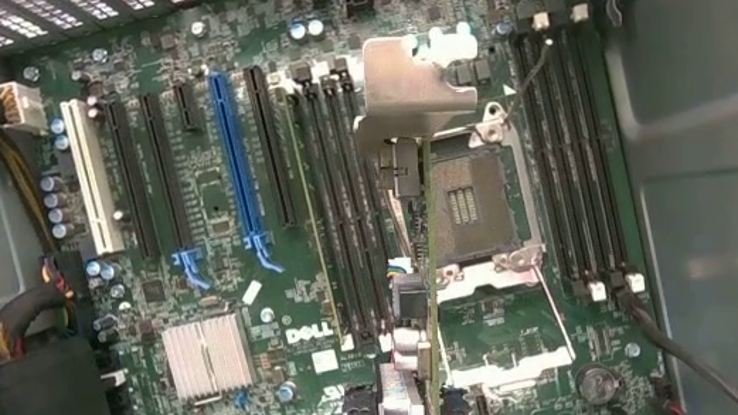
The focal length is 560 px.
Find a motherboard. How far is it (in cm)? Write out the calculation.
Location: (257, 249)
Opposite edges: (87, 266), (620, 143)
Span in pixels = √((620 − 87)² + (266 − 143)²) = 547 px
Actual span ≈ 30.4 cm
Depth = focal length × actual span / span in pixels = 560 × 30.4 / 547 = 31.1 cm
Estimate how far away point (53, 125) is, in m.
0.312
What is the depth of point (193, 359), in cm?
31.3
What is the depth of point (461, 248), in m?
0.306
